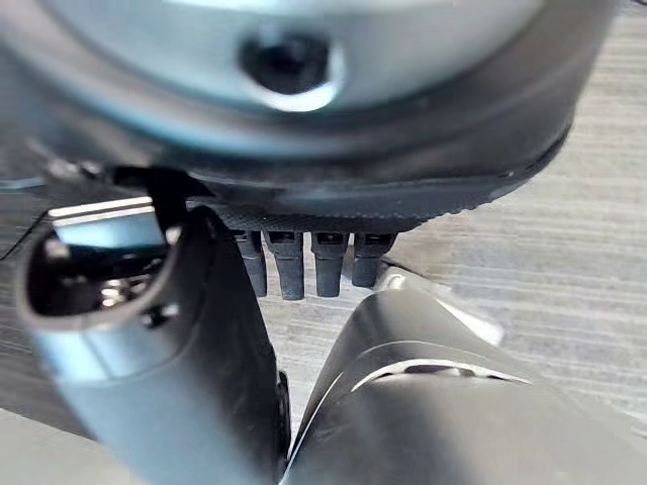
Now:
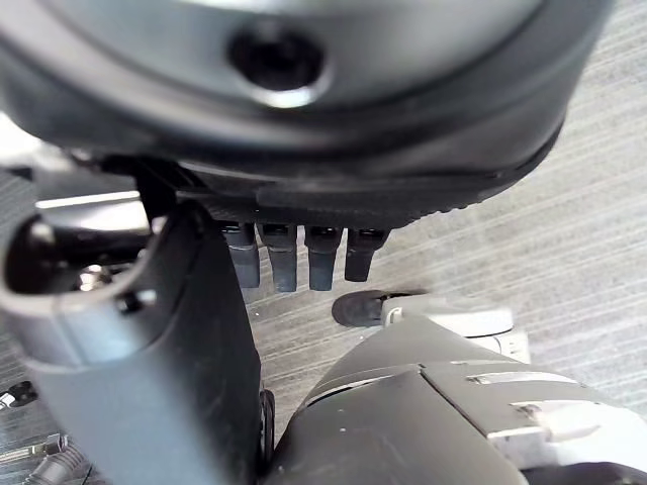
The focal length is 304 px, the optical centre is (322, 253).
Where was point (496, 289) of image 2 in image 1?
[434, 233]
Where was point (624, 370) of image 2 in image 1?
[509, 343]
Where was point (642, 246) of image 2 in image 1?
[576, 245]
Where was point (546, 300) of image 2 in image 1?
[471, 259]
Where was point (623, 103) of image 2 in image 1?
[620, 117]
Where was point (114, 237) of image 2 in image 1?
moved
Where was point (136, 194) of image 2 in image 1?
moved
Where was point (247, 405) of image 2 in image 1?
on the gripper
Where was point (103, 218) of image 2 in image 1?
moved
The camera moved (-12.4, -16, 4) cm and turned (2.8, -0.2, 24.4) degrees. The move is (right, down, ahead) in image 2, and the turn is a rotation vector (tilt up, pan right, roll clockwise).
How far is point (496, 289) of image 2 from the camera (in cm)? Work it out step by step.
Same point in image 1: (434, 233)
Lens distortion: small
Without the rotation = (434, 233) rotated by (-2.8, 0.2, -24.4) degrees = (419, 203)
Shift in y = 203 − 289 = -86 px
Pixels from centre = 203 − 253 = -50 px
Depth = (focal length × move down − pixels from centre × move ahead) / shift = (304 × (-16) − (-50) × 4) / (-86) = (-4864 − (-200)) / (-86) = -4664 / (-86) = 54.2 cm
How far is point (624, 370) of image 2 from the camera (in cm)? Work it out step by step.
Same point in image 1: (509, 343)
Lens distortion: small
Without the rotation = (509, 343) rotated by (-2.8, 0.2, -24.4) degrees = (536, 272)
Shift in y = 272 − 370 = -98 px
Pixels from centre = 272 − 253 = 19 px
Depth = (focal length × move down − pixels from centre × move ahead) / shift = (304 × (-16) − 19 × 4) / (-98) = (-4864 − 76) / (-98) = -4940 / (-98) = 50.4 cm
